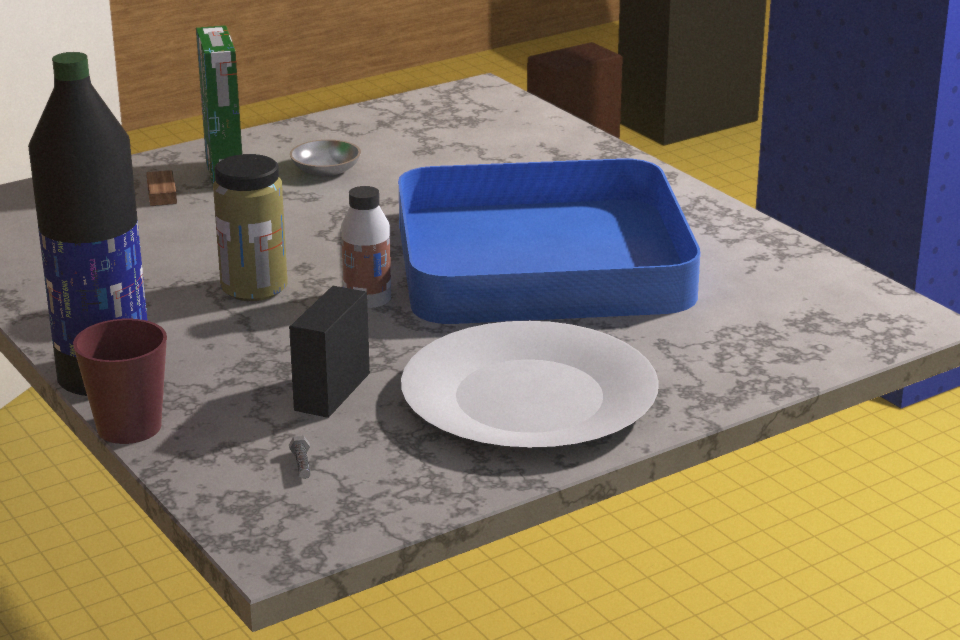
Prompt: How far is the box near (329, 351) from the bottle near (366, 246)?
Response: Approximately 0.21 metres.

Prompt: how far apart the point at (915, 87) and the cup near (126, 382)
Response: Approximately 1.75 metres.

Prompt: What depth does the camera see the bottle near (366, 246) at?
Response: Approximately 1.82 metres.

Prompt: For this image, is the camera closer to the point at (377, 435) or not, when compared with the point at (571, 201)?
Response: Yes.

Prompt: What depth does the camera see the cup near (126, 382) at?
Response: Approximately 1.58 metres.

